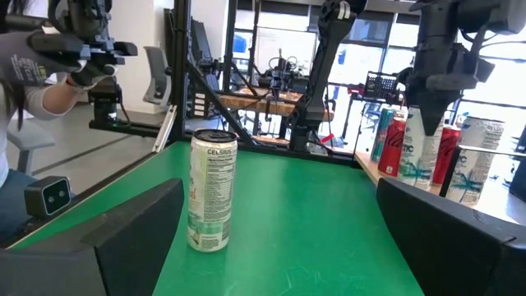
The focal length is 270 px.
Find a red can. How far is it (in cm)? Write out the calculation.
Location: (452, 131)
Edges: (439, 184), (452, 126)
Apparent size = sqrt((452 - 439)^2 + (184 - 126)^2) = 59 px
True size ≈ 12.2 cm
Distance from the camera = focal length * true size / apparent size = 270 * 12.2 / 59 = 55.8 cm
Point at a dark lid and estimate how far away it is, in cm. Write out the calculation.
Location: (214, 136)
Edges: (194, 136), (235, 136)
Apparent size = 235 - 194 = 41 px
True size ≈ 5.1 cm
Distance from the camera = focal length * true size / apparent size = 270 * 5.1 / 41 = 33.6 cm
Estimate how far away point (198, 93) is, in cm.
88.9
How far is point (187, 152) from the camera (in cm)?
75.8
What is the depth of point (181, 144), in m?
0.825
